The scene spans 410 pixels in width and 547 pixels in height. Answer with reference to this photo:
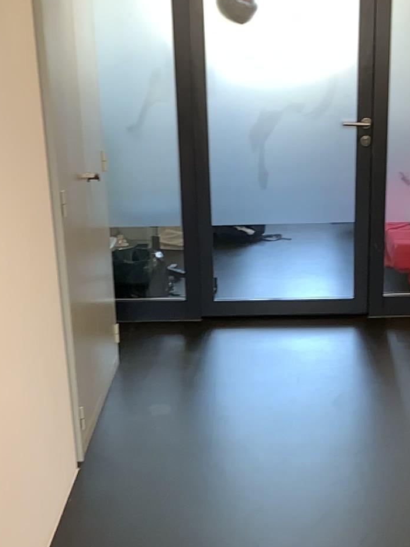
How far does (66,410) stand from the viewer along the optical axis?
3.27 metres

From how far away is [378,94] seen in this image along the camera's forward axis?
4642 mm

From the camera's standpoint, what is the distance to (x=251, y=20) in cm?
463

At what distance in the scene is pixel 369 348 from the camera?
4.43 meters

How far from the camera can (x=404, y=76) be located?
15.2 feet

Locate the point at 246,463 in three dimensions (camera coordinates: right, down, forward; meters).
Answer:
(0.15, 0.69, 3.36)

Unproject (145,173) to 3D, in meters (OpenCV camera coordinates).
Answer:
(-0.30, -0.51, 4.84)

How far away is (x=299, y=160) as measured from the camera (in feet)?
15.8

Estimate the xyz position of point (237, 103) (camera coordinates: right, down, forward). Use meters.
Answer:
(0.17, -0.85, 4.75)

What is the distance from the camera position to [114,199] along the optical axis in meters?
4.84

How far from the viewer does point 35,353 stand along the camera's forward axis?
9.38 ft

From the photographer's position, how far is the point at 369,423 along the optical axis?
3.63 m
